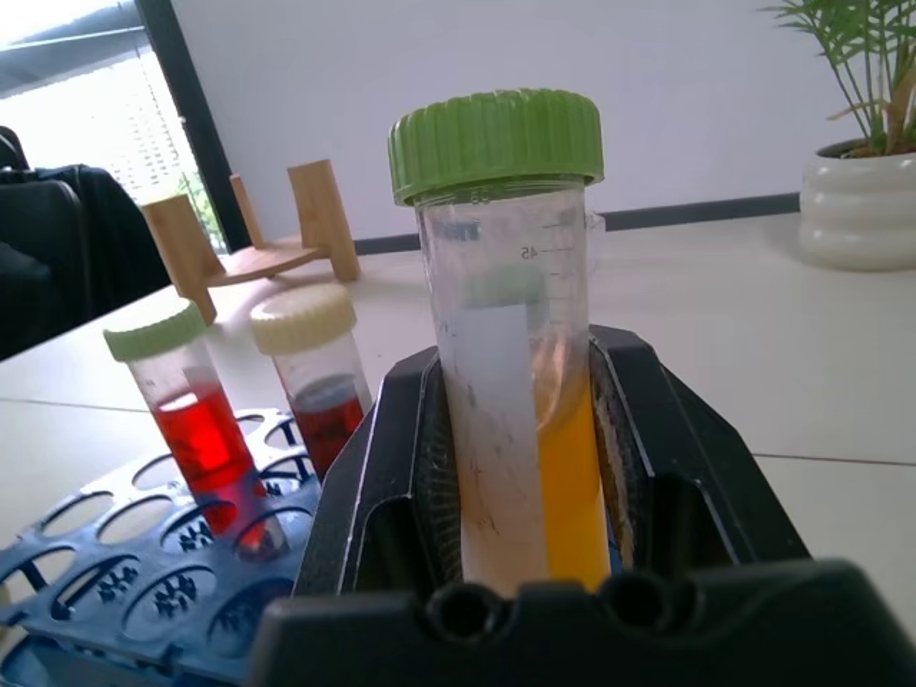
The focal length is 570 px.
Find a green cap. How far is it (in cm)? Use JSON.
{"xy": [501, 135], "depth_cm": 7.2}
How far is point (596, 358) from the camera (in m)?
0.085
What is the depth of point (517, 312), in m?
0.078
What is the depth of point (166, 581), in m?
0.174
